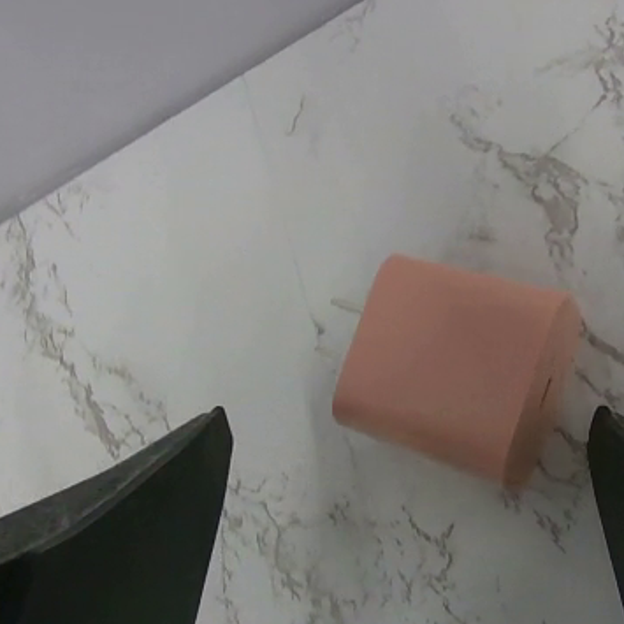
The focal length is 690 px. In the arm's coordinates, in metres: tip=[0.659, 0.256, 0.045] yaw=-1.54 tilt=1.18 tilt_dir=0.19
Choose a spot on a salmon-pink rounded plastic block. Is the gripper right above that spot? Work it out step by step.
Salmon-pink rounded plastic block: at (457, 364)
Going straight down, the gripper lands at: (408, 431)
Gap right in the image ~ 0.013 m
Gap up in the image ~ 0.013 m
Image right, in the arm's axes = (cos(yaw), sin(yaw)) = (cos(-1.54), sin(-1.54)) = (0.031, -1.000)
Image up, in the arm's axes = (-sin(yaw), cos(yaw)) = (1.000, 0.031)
Move = gap right * image right + gap up * image up = 0.013 * (0.031, -1.000) + 0.013 * (1.000, 0.031) = (0.013, -0.013) m
Goal = tip + move = (0.659, 0.256) + (0.013, -0.013) = (0.672, 0.243) m
Distance to move = sqrt(0.013**2 + (-0.013)**2) = 0.018 m
Lined up (within 0.02 m)? 0.018 < 0.02, so yes
